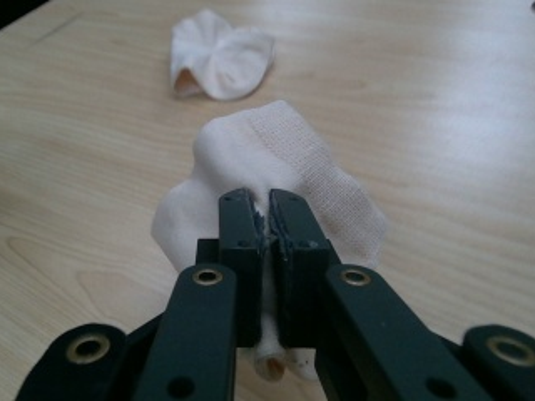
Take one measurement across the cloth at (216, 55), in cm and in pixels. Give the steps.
True span ≈ 8.5 cm
Endpoints: (170, 51), (272, 60)
Span in the image = √((272 - 170)² + (60 - 51)²) = 102 px
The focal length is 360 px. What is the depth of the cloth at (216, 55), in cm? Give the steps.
Distance = focal length × true span / span in the image = 360 × 8.5 / 102 = 30.0 cm
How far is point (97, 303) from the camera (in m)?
0.186
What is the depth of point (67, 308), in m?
0.187
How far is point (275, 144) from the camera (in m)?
0.121
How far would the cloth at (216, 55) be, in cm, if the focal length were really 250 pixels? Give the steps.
Distance = focal length × true span / span in the image = 250 × 8.5 / 102 = 20.8 cm
